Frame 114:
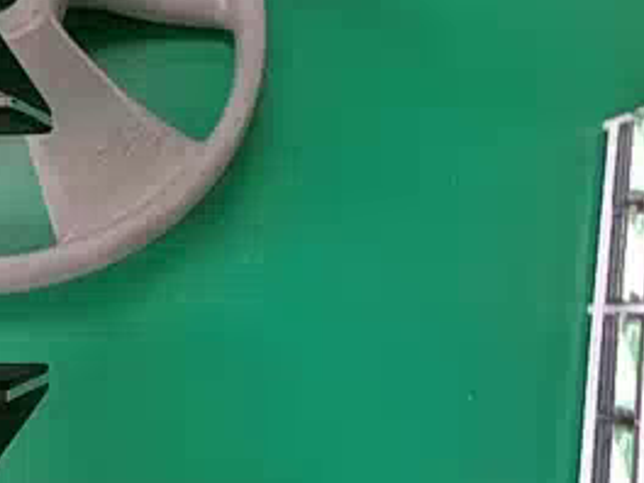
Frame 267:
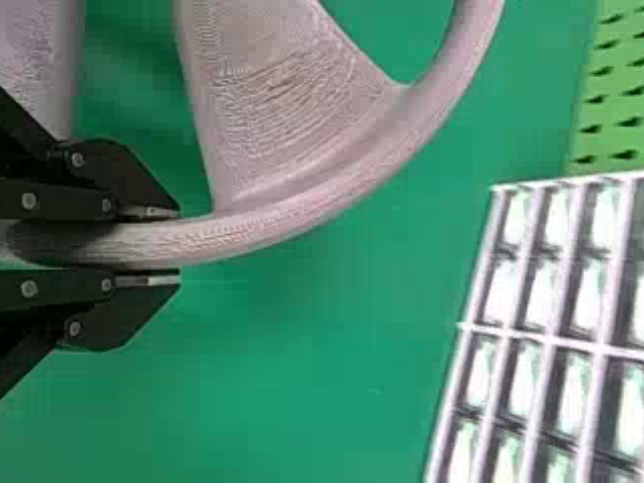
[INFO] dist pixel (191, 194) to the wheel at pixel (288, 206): 6.5 inches.
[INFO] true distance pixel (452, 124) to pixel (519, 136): 5.2 inches.
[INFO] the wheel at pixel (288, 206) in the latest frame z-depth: 5.2 inches.
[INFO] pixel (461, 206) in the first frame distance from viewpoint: 15.8 inches.
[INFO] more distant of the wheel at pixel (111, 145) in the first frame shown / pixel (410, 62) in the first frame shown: Pixel (410, 62) in the first frame shown.
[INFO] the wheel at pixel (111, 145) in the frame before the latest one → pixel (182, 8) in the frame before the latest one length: 3.8 inches.
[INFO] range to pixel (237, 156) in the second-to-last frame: 13.2 inches.
